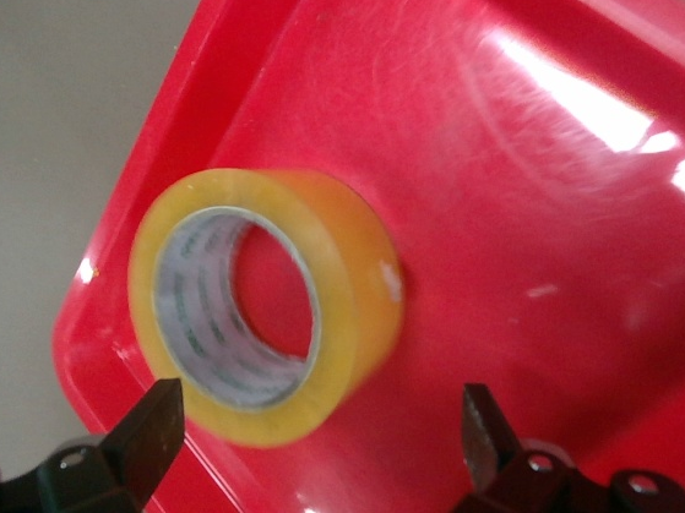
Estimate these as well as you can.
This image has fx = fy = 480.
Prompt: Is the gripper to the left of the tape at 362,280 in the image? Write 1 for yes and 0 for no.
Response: 1

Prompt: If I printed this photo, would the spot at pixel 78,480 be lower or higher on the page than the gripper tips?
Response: lower

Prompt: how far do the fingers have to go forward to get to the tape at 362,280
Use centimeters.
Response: around 1.2 cm

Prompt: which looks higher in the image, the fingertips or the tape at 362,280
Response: the tape at 362,280

